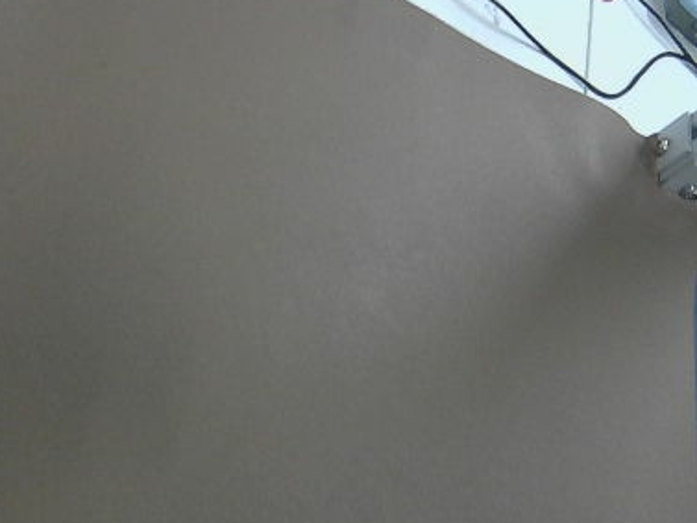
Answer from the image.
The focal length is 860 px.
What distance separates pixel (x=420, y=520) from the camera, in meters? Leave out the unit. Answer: 0.279
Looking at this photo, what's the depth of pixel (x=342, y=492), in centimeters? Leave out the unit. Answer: 27.0
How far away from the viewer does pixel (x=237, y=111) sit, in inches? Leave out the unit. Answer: 12.5
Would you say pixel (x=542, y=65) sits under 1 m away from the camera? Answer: Yes
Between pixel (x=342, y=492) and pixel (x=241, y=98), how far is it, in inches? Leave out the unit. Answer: 5.8
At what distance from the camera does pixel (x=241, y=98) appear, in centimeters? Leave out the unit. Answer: 32.0
